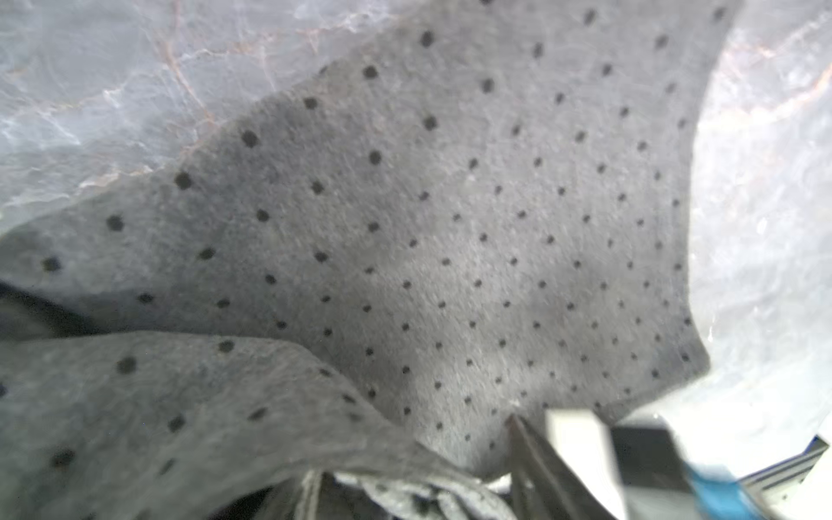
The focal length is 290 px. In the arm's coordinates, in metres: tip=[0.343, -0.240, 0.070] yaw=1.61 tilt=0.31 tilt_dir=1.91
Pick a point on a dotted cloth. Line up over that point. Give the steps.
Dotted cloth: at (450, 225)
Where the gripper would land: (379, 323)
Gap right in the picture ≈ 0.037 m
Gap up in the picture ≈ 0.046 m
Picture right, in the arm's axes = (cos(yaw), sin(yaw)) = (cos(1.61), sin(1.61)) = (-0.039, 0.999)
Picture up, in the arm's axes = (-sin(yaw), cos(yaw)) = (-0.999, -0.039)
Move = gap right × picture right + gap up × picture up = 0.037 × (-0.039, 0.999) + 0.046 × (-0.999, -0.039) = (-0.047, 0.035) m
Target = tip + move = (0.343, -0.240) + (-0.047, 0.035) = (0.296, -0.205) m
Distance to move = √((-0.047)² + 0.035²) = 0.059 m
Lined up already (within 0.02 m)? 0.059 ≥ 0.02, so no
